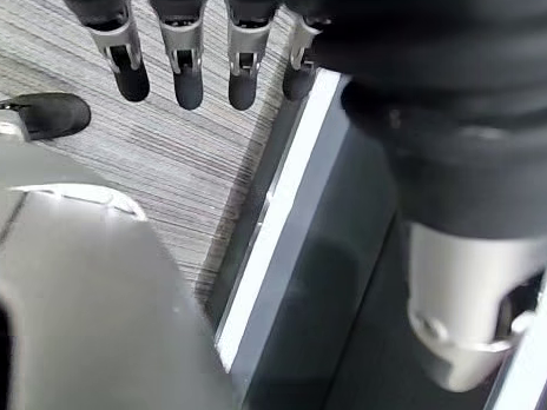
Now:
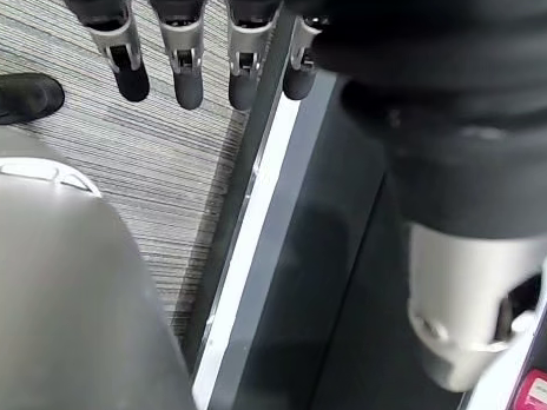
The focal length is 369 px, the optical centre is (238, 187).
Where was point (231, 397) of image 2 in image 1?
out of view
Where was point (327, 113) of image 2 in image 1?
[342, 148]
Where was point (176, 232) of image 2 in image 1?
[185, 254]
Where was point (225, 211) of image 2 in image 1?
[236, 237]
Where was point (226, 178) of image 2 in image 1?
[239, 204]
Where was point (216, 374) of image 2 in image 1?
hidden
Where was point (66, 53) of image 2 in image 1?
[97, 77]
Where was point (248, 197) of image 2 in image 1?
[260, 224]
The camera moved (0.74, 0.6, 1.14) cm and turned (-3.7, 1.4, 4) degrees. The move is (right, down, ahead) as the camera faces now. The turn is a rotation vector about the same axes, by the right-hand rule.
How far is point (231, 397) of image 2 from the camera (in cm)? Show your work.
In image 1: out of view, so can't triangulate
Depth by eye ≈ 70.6 cm
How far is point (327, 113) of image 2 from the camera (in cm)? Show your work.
In image 1: (342, 148)
Lens distortion: small
Corrected for the turn = (342, 148) rotated by (3.7, -1.4, -4) degrees = (329, 117)
Disparity in y = 117 − 113 = 4 px, too small to triangulate
Depth by eye ≈ 66.9 cm
